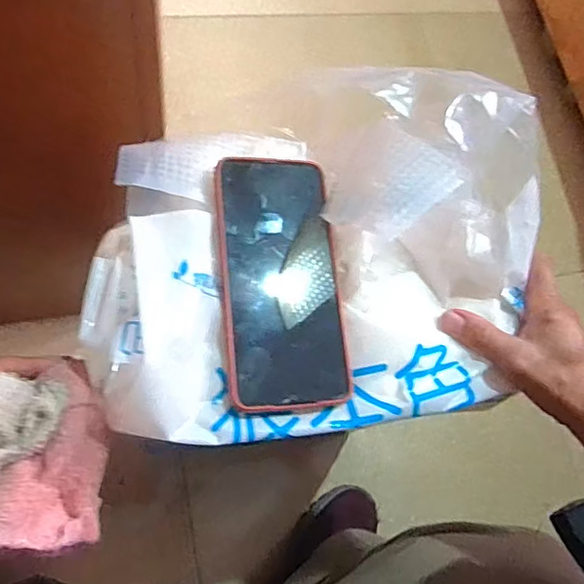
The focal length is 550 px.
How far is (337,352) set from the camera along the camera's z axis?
0.35m

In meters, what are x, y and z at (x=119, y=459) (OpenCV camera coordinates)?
(-0.233, 0.227, 0.739)

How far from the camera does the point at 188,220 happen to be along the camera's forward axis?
34.9 centimetres

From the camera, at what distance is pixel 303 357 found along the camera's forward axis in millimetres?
340

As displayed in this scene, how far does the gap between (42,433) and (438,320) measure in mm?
260

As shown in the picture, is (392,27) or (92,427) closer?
(92,427)

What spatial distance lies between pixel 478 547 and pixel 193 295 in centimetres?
30.2

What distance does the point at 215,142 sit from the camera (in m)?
0.38

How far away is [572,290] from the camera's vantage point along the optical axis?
3.173 ft

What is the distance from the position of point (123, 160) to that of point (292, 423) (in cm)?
19.5

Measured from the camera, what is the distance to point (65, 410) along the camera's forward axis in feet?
1.04

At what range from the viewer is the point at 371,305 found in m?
0.36

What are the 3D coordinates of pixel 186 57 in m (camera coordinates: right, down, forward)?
(-0.192, -0.426, 0.990)

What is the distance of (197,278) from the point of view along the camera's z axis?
1.074 ft

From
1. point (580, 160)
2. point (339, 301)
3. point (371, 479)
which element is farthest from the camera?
point (580, 160)

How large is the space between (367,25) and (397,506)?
2.918 ft

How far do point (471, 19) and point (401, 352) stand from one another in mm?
1016

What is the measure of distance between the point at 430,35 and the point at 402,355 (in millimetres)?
952

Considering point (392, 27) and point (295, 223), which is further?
point (392, 27)

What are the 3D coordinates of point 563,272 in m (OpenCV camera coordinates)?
(0.485, -0.034, 0.974)

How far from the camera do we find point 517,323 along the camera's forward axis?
0.39m

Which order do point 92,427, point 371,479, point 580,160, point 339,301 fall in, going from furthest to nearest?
1. point 580,160
2. point 371,479
3. point 339,301
4. point 92,427

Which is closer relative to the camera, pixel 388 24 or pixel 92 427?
pixel 92 427
